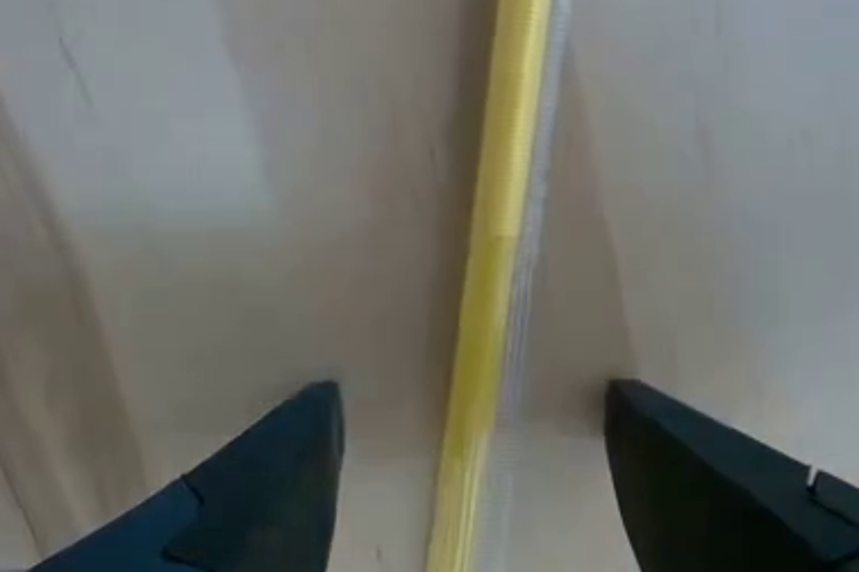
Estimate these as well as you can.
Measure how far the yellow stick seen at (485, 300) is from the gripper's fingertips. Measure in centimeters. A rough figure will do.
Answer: approx. 2 centimeters
